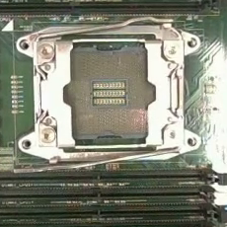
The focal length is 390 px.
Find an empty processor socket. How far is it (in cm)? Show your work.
Position in the image: (110, 91)
Edges: (33, 93), (182, 86)
Size in the image = √((182 − 33)² + (93 − 86)²) = 149 px
True size ≈ 8.4 cm
Distance = focal length × true size ÷ size in the image = 390 × 8.4 ÷ 149 = 22.0 cm
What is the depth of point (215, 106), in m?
0.226
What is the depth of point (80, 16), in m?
0.220
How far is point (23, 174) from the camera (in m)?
0.224
